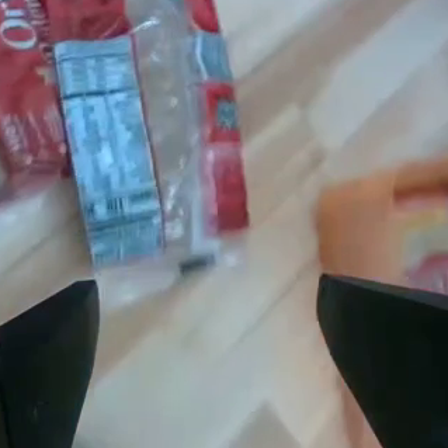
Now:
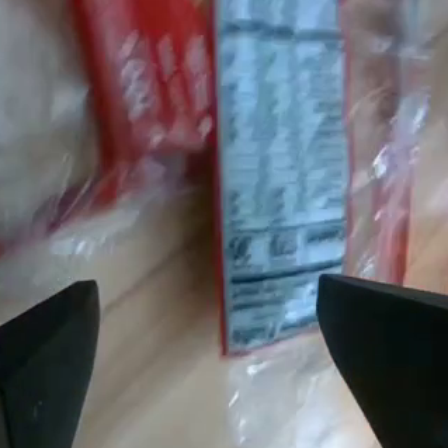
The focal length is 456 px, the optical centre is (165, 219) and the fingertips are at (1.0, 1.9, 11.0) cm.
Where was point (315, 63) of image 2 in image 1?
[123, 104]
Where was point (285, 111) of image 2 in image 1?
[105, 134]
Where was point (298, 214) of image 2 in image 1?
[121, 187]
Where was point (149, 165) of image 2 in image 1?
[29, 173]
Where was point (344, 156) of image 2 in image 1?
[148, 151]
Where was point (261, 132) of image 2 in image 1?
[92, 147]
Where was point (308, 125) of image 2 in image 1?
[122, 138]
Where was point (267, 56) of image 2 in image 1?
[90, 107]
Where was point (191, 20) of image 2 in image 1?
[46, 97]
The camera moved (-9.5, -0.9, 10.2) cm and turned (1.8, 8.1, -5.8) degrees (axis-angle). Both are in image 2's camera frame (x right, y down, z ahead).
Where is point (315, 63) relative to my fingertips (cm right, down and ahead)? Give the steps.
Match in image 1: (123, 104)
Lens distortion: small
Corrected for the turn = (123, 104) rotated by (-1.8, -8.1, 5.8) degrees = (69, 110)
Shift in x = 69 − 315 = -246 px
Pixels from centre = 69 − 165 = -96 px
Depth = (focal length × move right − pixels from centre × move ahead) ÷ shift = (456 × (-9.5) − (-96) × 10.2) ÷ (-246) = (-4332 − (-979.2)) ÷ (-246) = -3352.8 ÷ (-246) = 13.6 cm
Right of the camera = (x − centre x) × depth ÷ focal length = (315 − 165) × 13.6 ÷ 456 = 4.5 cm
Down from the camera = (y − centre y) × depth ÷ focal length = (63 − 219) × 13.6 ÷ 456 = -4.7 cm
Offset = (right, down, depth) − fingertips = (4.5, -4.7, 13.6) − (1.0, 1.9, 11.0) = (3.5, -6.6, 2.6) cm
Would closing now pinch that exact spot? no
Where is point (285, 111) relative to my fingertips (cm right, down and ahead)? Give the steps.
Match in image 1: (105, 134)
Lens distortion: small
Corrected for the turn = (105, 134) rotated by (-1.8, -8.1, 5.8) degrees = (47, 138)
Shift in x = 47 − 285 = -238 px
Pixels from centre = 47 − 165 = -118 px
Depth = (focal length × move right − pixels from centre × move ahead) ÷ shift = (456 × (-9.5) − (-118) × 10.2) ÷ (-238) = (-4332 − (-1203.6)) ÷ (-238) = -3128.4 ÷ (-238) = 13.1 cm
Right of the camera = (x − centre x) × depth ÷ focal length = (285 − 165) × 13.1 ÷ 456 = 3.4 cm
Down from the camera = (y − centre y) × depth ÷ focal length = (111 − 219) × 13.1 ÷ 456 = -3.1 cm
Offset = (right, down, depth) − fingertips = (3.4, -3.1, 13.1) − (1.0, 1.9, 11.0) = (2.4, -5.0, 2.1) cm
Would closing now pinch that exact spot? no
